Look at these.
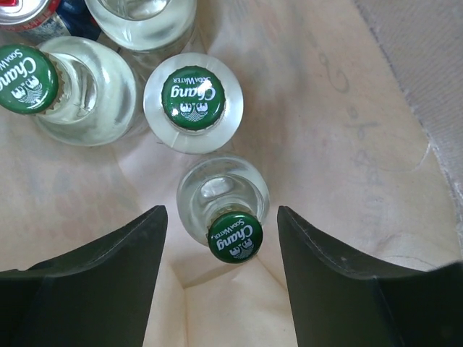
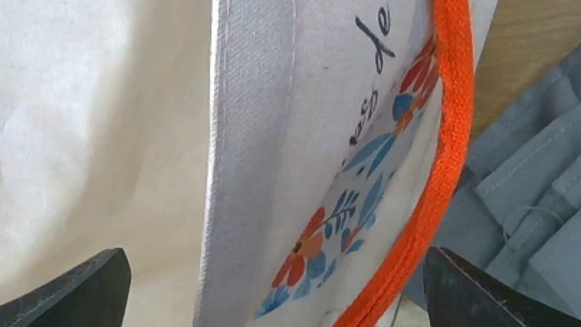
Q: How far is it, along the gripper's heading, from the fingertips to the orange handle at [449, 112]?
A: Close to 86mm.
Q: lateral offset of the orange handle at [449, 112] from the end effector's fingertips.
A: Looks like 68mm right.
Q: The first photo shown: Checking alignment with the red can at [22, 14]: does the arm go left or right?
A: The red can at [22, 14]? left.
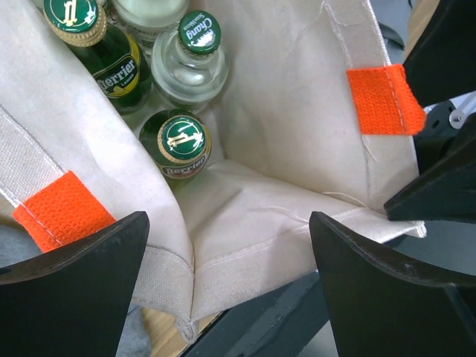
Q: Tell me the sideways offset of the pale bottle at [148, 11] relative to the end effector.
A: 65mm left to line up with the pale bottle at [148, 11].
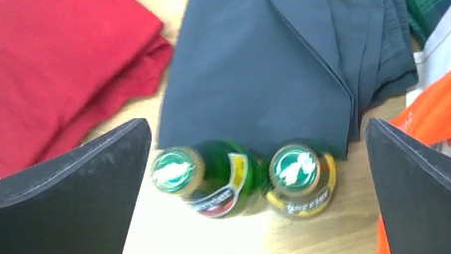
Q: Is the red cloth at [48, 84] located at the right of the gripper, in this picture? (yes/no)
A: No.
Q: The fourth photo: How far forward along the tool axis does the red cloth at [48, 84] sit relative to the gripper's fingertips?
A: It's 189mm.
